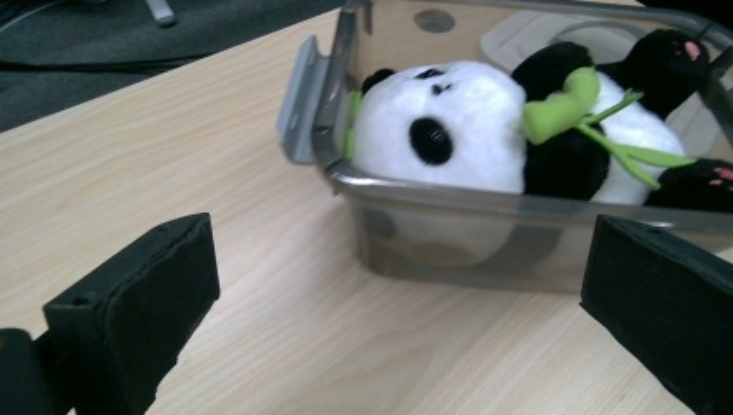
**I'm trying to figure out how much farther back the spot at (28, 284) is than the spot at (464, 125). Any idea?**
6.6 cm

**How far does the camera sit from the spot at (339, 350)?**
24.4 cm

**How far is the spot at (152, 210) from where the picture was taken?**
29.6 cm

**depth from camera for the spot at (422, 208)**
16.0 cm

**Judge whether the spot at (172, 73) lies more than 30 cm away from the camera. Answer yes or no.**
yes

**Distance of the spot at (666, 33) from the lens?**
21.9 cm

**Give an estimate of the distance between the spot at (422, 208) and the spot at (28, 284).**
28.5 cm

